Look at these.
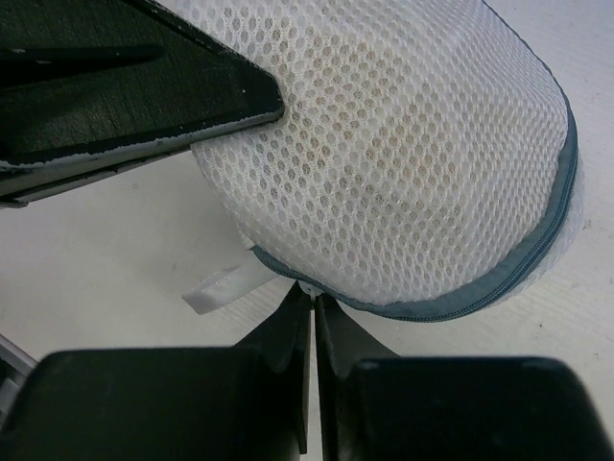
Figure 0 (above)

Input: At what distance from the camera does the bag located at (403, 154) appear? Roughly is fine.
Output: about 115 millimeters
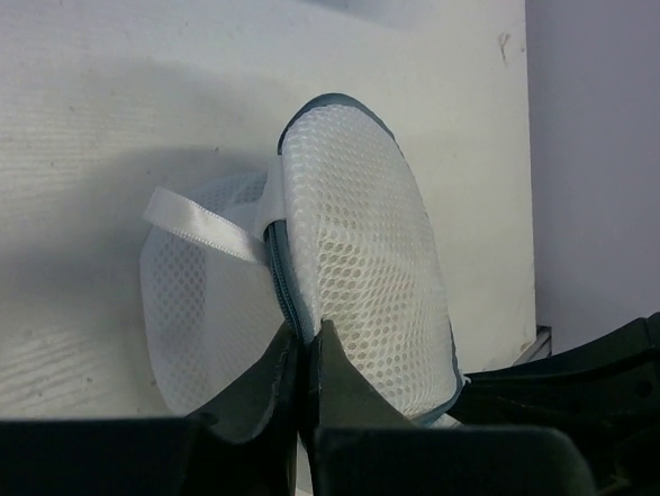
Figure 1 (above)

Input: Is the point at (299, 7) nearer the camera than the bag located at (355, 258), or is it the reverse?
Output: the bag located at (355, 258)
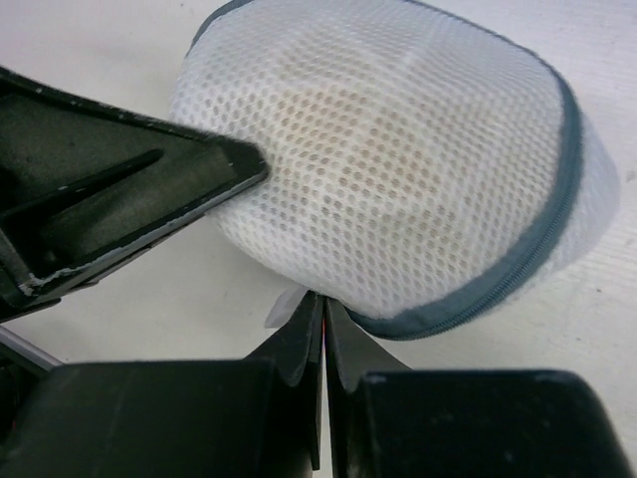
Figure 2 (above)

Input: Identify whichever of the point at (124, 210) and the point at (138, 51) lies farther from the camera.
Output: the point at (138, 51)
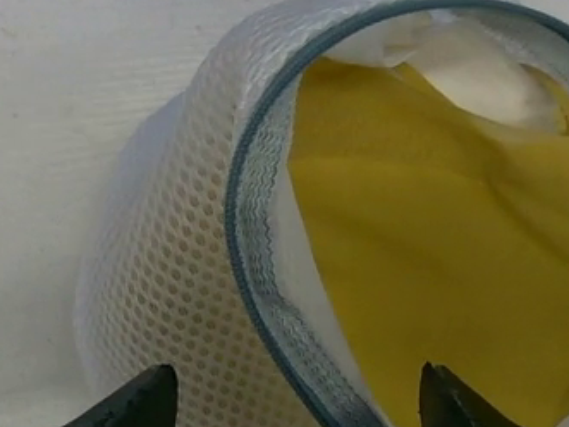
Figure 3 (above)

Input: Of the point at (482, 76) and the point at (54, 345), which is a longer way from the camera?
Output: the point at (54, 345)
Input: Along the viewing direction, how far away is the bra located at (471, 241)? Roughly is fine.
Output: about 172 millimeters
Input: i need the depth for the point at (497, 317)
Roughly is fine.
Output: about 174 millimeters
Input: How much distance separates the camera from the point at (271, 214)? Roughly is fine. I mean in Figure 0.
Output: about 111 millimeters
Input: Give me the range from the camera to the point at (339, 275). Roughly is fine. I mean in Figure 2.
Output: about 133 millimeters
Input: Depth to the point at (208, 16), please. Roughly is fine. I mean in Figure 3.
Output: about 254 millimeters
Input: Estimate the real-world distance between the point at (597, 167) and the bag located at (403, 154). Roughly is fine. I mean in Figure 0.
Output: about 188 millimeters
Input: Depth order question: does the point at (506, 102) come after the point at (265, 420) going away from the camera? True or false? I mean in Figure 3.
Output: true
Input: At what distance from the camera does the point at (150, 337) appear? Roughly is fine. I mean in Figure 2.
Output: about 308 millimeters
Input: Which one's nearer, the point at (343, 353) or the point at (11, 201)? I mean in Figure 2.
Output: the point at (343, 353)
